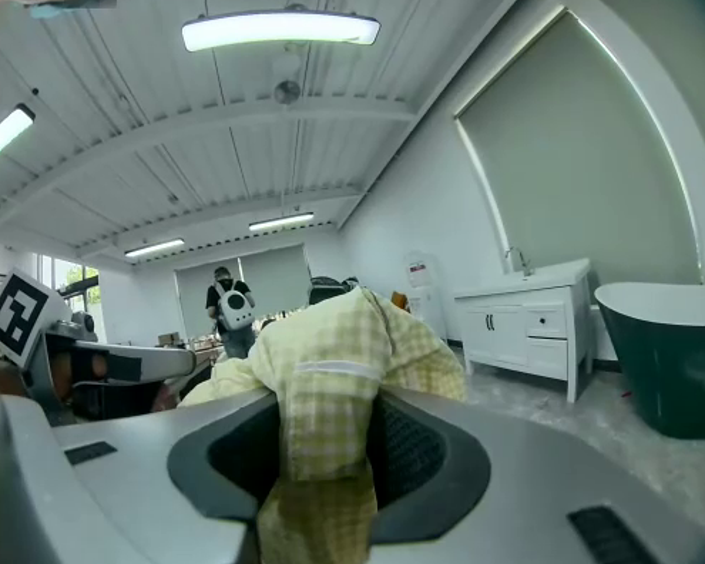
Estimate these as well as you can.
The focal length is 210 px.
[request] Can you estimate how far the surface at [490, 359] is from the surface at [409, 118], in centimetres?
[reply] 249.8 centimetres
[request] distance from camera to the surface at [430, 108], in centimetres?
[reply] 204.9 centimetres
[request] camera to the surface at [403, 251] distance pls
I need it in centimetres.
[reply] 323.4 centimetres
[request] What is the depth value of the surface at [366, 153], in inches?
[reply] 113.1 inches
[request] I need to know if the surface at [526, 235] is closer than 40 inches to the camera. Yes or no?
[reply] No
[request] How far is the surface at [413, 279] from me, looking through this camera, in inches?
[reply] 106.0 inches
